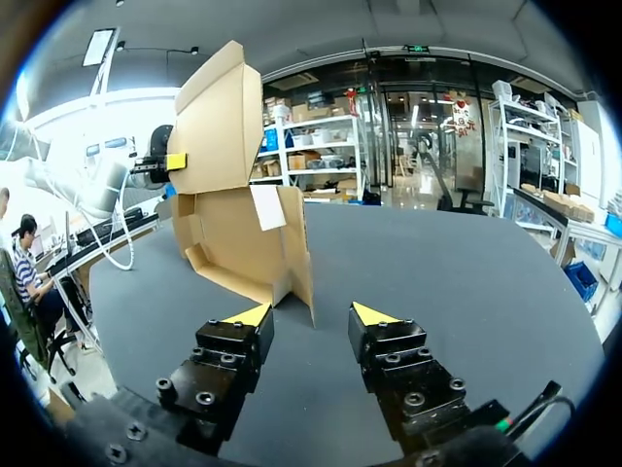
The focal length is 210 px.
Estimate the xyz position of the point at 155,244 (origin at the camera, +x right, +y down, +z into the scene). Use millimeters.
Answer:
(-480, 34, 485)

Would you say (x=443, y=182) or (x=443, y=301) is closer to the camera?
(x=443, y=301)

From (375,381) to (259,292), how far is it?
227mm

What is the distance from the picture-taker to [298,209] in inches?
7.51

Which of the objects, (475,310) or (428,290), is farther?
(428,290)

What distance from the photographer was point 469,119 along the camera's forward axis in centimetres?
195.1

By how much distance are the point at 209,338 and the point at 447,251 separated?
1.187 feet

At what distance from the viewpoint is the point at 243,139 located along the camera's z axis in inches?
6.81

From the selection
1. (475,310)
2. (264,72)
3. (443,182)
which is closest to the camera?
(475,310)

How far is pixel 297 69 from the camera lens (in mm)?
2678

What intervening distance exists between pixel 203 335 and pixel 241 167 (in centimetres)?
15.6

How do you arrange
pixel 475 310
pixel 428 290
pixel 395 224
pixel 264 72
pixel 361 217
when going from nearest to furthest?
pixel 475 310 → pixel 428 290 → pixel 395 224 → pixel 361 217 → pixel 264 72

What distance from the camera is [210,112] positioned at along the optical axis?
0.629 feet

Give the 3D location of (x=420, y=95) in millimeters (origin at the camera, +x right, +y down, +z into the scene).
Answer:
(1984, -2546, 2767)

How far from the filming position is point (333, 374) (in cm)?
14.3

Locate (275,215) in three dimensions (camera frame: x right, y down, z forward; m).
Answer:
(-0.037, -0.018, 0.200)

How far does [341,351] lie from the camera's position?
0.165m

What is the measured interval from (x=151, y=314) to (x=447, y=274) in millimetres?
433

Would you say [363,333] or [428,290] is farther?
[428,290]

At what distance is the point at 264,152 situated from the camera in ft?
10.128

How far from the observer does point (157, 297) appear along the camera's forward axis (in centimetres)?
25.1

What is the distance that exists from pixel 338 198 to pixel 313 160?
69.0cm

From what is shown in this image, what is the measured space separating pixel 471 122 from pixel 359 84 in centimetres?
231.4
